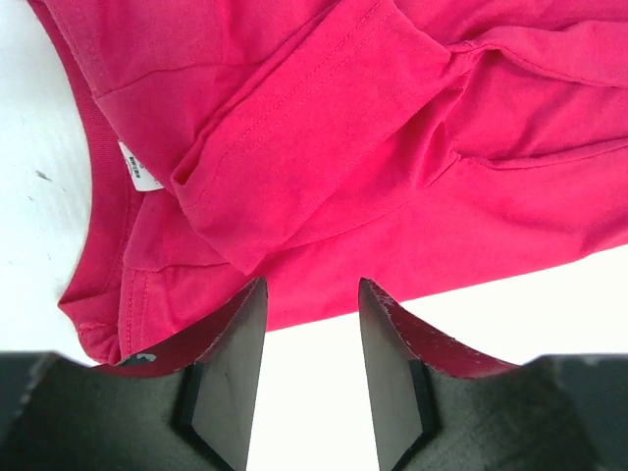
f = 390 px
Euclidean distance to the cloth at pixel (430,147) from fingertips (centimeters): 13.2
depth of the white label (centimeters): 19.9
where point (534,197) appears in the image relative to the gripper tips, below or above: above
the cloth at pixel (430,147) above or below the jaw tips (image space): above
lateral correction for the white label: left
